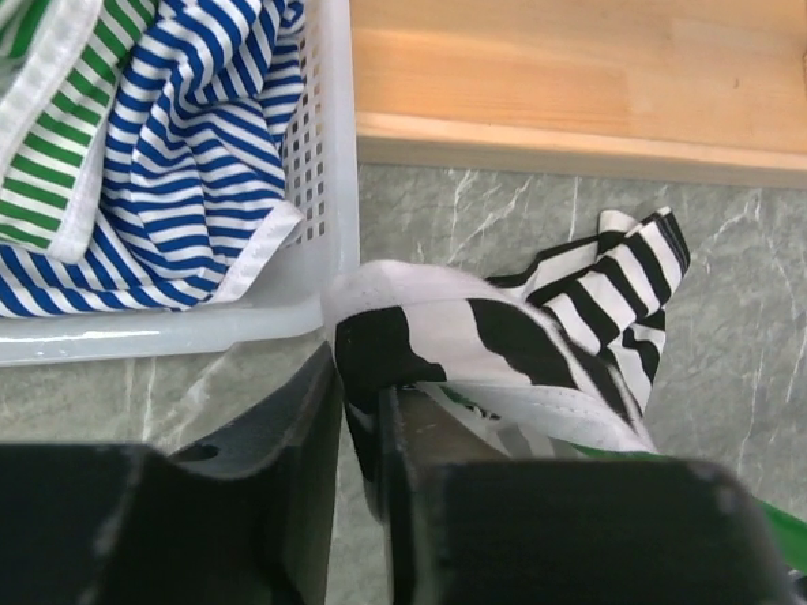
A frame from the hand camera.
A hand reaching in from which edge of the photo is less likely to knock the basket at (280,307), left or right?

right

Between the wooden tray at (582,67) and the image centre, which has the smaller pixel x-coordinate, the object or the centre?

the centre

